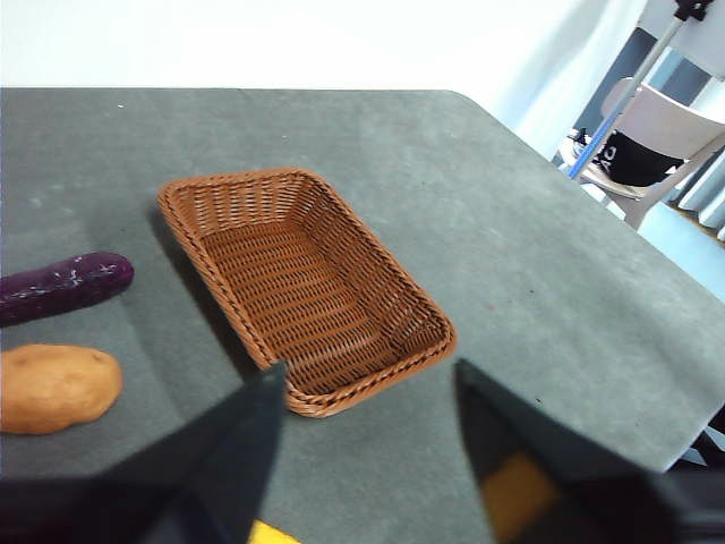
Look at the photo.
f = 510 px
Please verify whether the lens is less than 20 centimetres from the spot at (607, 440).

No

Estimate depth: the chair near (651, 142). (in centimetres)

181.8 centimetres

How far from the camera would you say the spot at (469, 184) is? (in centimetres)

87.6 centimetres

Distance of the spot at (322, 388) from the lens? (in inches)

18.5 inches

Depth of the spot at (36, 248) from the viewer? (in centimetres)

48.7 centimetres

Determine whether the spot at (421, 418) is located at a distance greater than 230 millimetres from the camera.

Yes

